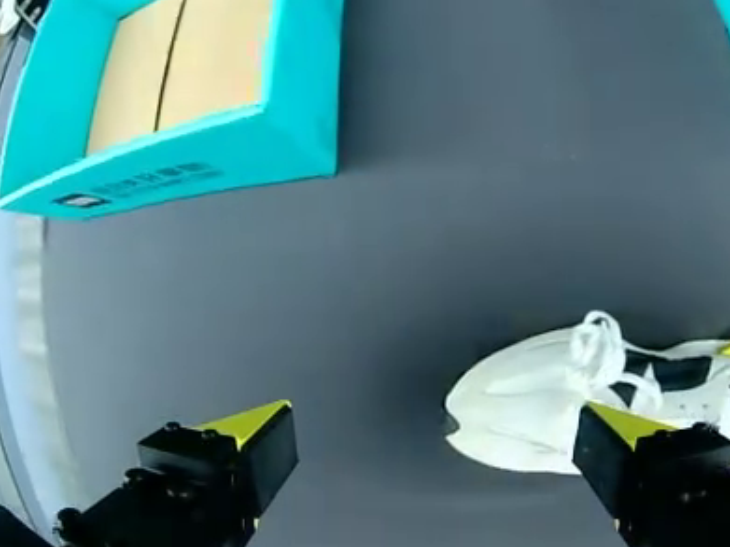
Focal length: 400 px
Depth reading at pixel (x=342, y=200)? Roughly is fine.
0.33 m
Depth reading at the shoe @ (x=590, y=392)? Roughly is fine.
0.21 m
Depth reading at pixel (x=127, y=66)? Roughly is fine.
0.39 m
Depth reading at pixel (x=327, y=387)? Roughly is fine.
0.33 m
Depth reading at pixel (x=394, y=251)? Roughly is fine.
0.32 m
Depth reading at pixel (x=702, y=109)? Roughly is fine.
0.24 m
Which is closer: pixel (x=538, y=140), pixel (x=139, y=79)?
pixel (x=538, y=140)
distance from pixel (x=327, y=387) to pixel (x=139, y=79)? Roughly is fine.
0.42 m
